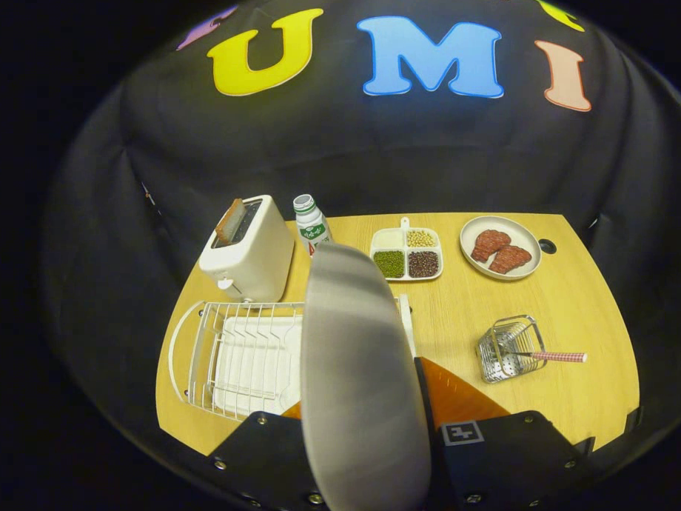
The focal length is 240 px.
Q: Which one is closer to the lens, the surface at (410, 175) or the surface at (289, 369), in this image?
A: The surface at (289, 369).
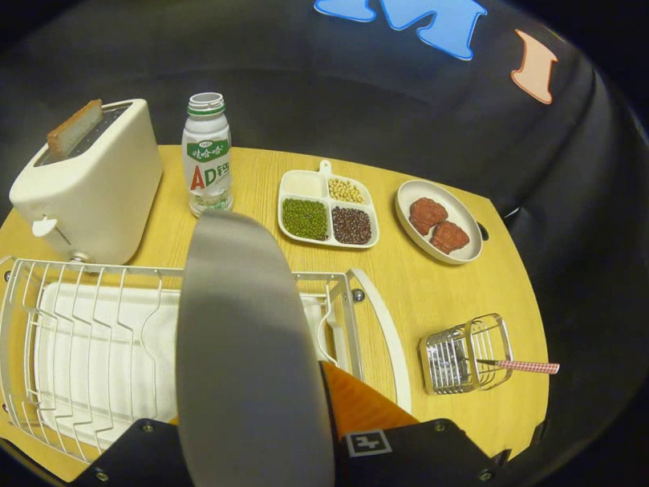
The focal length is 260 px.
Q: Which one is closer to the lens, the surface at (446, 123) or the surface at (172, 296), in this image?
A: The surface at (172, 296).
